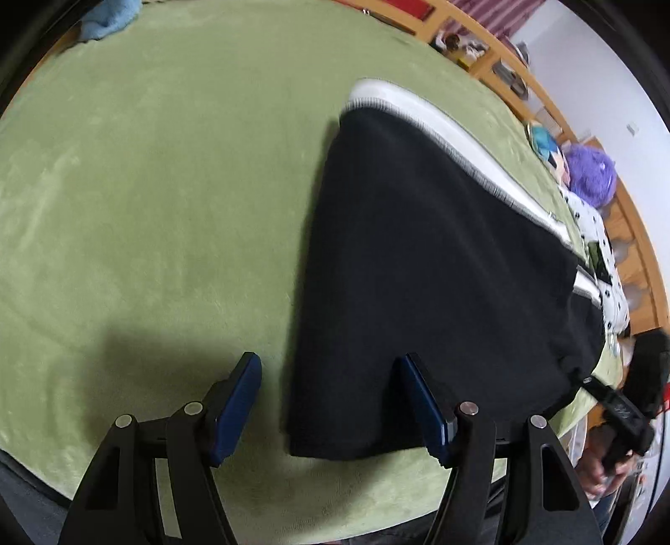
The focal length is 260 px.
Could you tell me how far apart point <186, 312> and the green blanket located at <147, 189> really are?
7.8 cm
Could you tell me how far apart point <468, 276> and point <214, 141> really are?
19.2 cm
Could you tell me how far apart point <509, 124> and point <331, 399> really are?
102.2 cm
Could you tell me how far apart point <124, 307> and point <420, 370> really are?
13.8 cm
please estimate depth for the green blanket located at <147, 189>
11.2 cm
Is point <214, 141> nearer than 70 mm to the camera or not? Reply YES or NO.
NO
